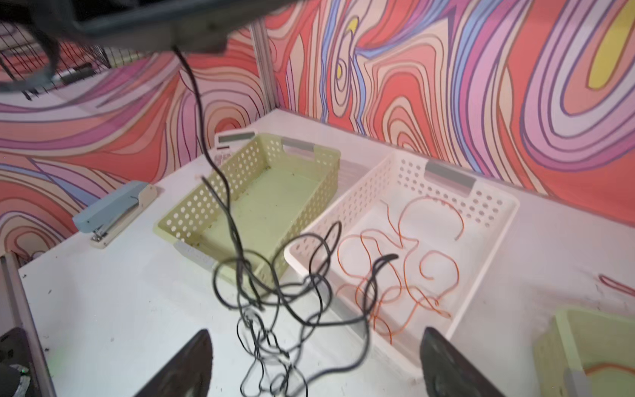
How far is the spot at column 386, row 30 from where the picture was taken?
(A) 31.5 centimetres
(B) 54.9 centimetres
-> B
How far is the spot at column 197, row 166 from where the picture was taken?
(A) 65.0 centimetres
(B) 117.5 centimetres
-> A
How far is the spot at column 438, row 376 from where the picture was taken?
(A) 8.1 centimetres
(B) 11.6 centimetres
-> A
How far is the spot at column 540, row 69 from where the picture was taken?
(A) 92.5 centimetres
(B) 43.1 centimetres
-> B
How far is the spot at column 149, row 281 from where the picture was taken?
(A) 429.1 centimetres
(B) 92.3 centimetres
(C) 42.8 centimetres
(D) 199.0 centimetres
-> C
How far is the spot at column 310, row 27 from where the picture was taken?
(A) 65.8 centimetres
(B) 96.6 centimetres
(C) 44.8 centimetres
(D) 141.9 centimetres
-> A
